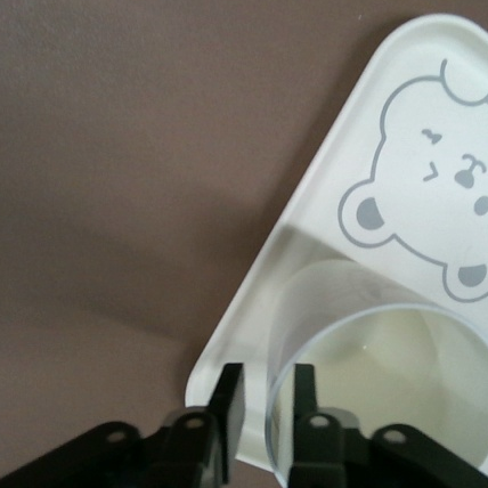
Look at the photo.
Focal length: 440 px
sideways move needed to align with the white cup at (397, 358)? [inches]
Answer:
Just about 2.2in to the right.
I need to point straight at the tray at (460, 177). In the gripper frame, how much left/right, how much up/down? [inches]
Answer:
Go 3.4in to the right and 3.4in up.
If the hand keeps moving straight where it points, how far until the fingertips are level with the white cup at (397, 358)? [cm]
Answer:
3.7cm from the fingertips.
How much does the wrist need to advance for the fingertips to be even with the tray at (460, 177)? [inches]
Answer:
2.0in ahead.
